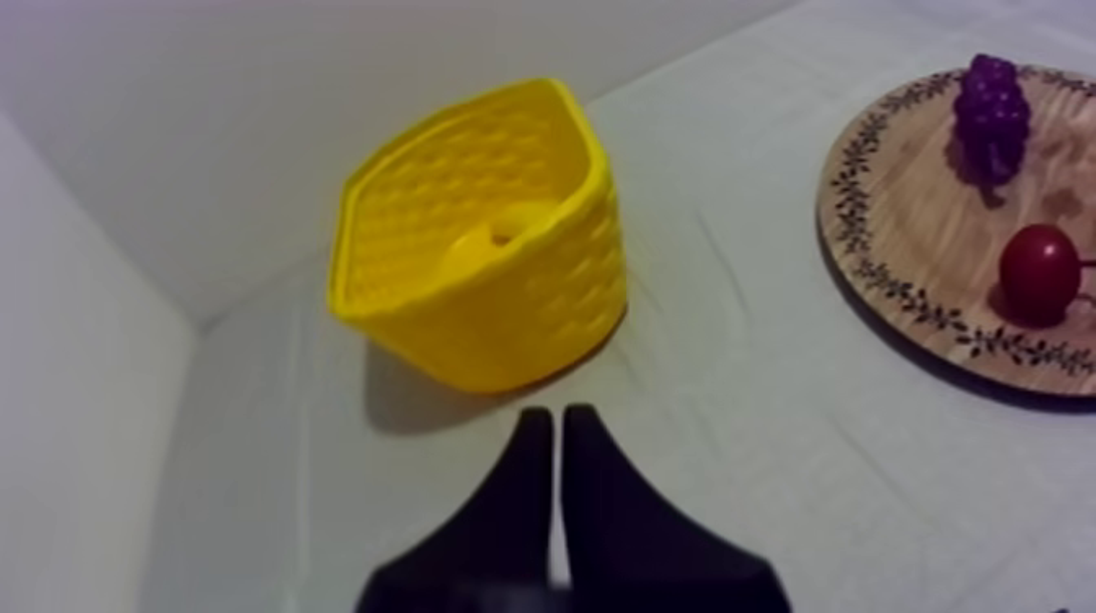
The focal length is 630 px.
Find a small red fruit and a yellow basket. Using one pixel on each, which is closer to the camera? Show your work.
Small red fruit: pixel (1039, 268), depth ≈ 25.2 cm
Yellow basket: pixel (490, 312), depth ≈ 35.0 cm
Compare the depths: 25.2 < 35.0
Closer: small red fruit
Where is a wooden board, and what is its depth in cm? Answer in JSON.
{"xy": [914, 245], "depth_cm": 34.4}
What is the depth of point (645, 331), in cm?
41.1
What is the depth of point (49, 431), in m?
0.431
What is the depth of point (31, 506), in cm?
37.5
